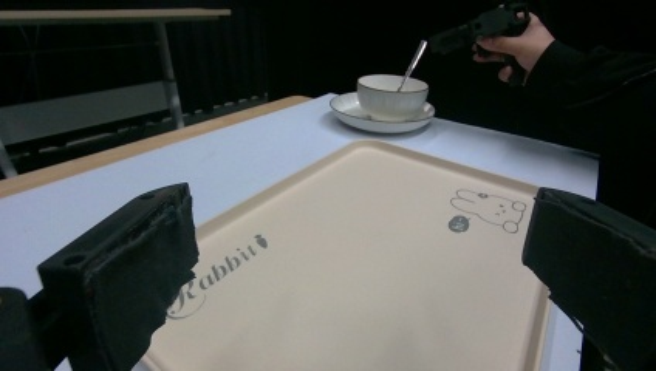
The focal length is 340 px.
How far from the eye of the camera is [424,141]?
0.52 metres

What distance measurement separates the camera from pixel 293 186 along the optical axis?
38.3cm

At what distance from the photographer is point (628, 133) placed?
40.8 cm

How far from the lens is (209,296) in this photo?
0.798ft

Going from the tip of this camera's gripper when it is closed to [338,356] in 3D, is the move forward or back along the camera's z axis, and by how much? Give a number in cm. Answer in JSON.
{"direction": "forward", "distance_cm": 9.3}

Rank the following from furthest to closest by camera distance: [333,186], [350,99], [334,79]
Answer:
[334,79] → [350,99] → [333,186]

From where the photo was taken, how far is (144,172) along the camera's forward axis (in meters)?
0.41

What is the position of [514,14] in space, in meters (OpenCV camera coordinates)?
(0.253, -0.233, 0.453)

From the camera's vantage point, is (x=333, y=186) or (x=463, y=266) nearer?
(x=463, y=266)

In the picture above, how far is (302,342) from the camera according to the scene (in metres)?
0.21

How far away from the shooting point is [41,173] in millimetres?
434

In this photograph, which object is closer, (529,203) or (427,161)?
(529,203)

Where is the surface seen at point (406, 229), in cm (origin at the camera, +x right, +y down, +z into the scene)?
(7.4, 4.2, 32.1)

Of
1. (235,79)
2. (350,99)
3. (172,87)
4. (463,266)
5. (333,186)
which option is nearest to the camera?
(463,266)

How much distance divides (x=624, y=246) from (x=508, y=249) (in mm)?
263

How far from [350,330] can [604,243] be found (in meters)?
0.18

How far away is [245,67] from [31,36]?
1.18m

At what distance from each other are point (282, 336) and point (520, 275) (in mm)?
195

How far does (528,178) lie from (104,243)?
469 mm

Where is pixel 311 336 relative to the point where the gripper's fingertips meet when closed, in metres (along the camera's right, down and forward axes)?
(-0.020, 0.090, 0.104)

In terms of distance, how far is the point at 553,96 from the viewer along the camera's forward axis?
452 millimetres

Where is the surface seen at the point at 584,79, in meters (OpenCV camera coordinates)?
(0.322, -0.134, 0.419)

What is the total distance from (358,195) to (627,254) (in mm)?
311

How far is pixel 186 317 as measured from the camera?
227mm

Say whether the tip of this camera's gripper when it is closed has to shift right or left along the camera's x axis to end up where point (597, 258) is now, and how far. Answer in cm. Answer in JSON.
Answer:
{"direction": "right", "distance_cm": 4.6}

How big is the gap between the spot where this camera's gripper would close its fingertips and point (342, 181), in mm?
286

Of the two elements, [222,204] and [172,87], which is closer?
[222,204]
